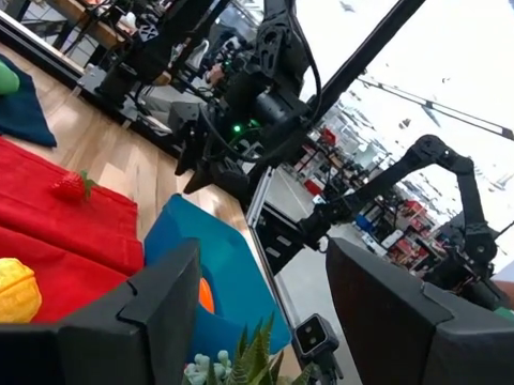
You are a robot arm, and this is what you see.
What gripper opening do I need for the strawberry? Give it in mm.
37
